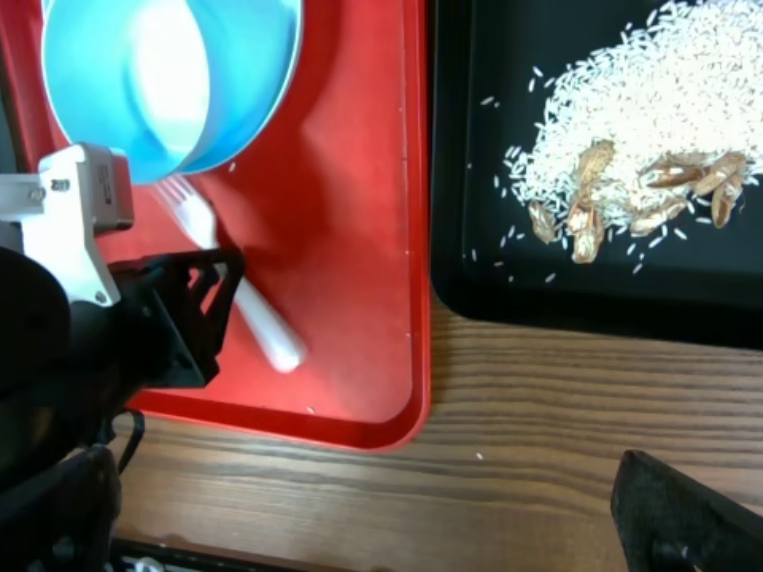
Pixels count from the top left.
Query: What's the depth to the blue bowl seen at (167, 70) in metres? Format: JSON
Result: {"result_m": 0.330}
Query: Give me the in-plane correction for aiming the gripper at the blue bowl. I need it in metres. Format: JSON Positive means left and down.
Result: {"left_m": 0.129, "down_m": -0.060}
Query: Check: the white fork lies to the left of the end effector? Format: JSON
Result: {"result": true}
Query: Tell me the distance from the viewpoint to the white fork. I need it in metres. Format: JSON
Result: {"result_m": 0.348}
